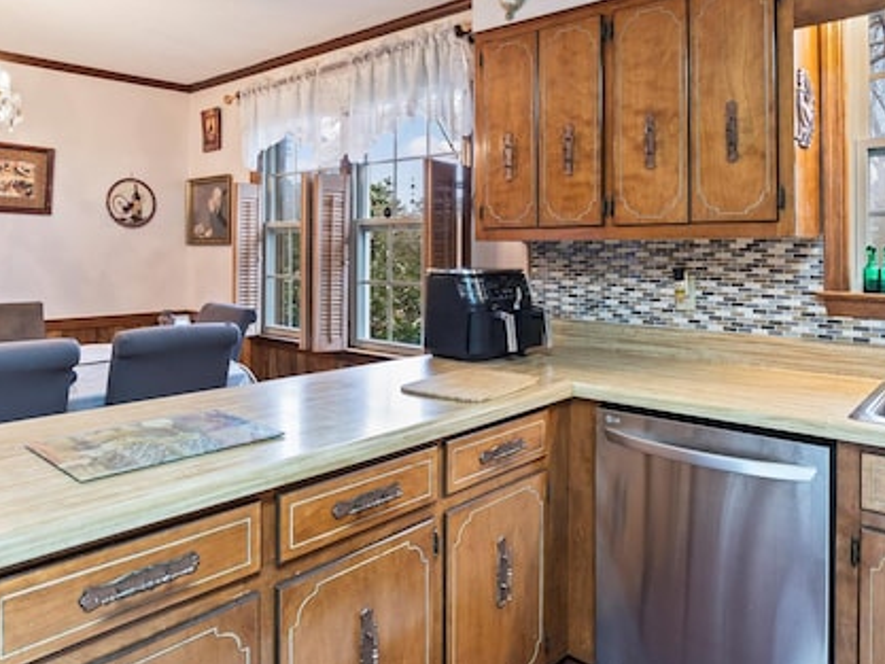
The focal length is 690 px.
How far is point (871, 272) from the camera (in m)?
2.141
